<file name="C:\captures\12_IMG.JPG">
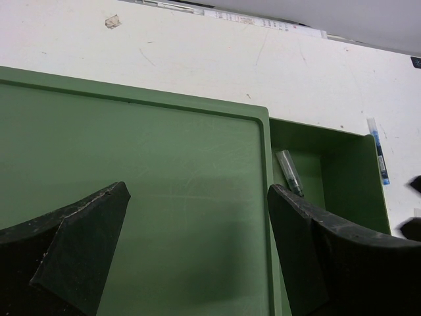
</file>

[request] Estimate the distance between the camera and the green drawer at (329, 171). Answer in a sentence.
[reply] From the lens, the green drawer at (329, 171) is about 277 mm away.
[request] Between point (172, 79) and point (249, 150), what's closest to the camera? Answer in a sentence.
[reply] Comparing how far point (172, 79) and point (249, 150) are from the camera, the nearer is point (249, 150).
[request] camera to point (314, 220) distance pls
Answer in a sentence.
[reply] The estimated depth of point (314, 220) from the camera is 89 mm.
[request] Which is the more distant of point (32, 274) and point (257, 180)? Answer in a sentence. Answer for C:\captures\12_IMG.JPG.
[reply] Of point (32, 274) and point (257, 180), the one sitting further away is point (257, 180).
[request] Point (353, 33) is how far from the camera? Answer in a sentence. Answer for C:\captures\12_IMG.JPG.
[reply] As far as I can tell, point (353, 33) is 618 mm from the camera.
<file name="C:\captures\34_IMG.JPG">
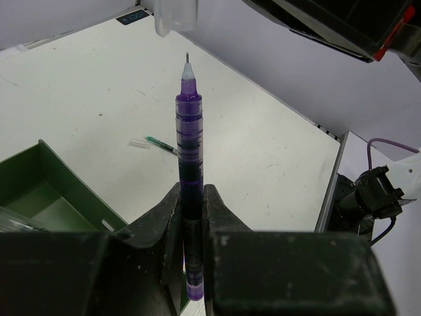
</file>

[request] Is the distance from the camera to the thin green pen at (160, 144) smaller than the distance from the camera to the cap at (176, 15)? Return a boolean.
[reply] False
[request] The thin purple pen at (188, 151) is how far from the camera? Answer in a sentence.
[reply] The z-distance from the camera to the thin purple pen at (188, 151) is 96 mm.
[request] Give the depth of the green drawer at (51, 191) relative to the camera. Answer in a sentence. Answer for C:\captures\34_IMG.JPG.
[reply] Measured from the camera, the green drawer at (51, 191) is 260 mm away.
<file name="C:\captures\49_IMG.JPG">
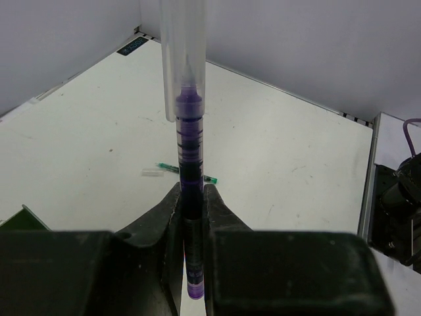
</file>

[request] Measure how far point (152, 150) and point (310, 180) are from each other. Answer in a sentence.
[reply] The straight-line distance between point (152, 150) and point (310, 180) is 325 mm.
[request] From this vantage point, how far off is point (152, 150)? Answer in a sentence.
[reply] Point (152, 150) sits 521 mm from the camera.
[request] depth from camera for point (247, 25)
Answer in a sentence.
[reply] Point (247, 25) has a depth from the camera of 666 mm.
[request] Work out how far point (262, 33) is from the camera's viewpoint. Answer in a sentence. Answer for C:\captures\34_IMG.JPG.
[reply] The scene depth at point (262, 33) is 708 mm.
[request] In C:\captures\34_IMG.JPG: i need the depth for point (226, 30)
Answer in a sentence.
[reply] Measured from the camera, point (226, 30) is 746 mm away.
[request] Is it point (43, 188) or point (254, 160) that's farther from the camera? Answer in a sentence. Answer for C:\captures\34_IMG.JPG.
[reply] Comparing point (43, 188) with point (254, 160), the object at greater depth is point (254, 160).
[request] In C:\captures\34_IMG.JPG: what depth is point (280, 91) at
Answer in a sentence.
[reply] The estimated depth of point (280, 91) from the camera is 784 mm.
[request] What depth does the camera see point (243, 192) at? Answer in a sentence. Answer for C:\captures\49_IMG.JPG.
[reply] The scene depth at point (243, 192) is 488 mm.
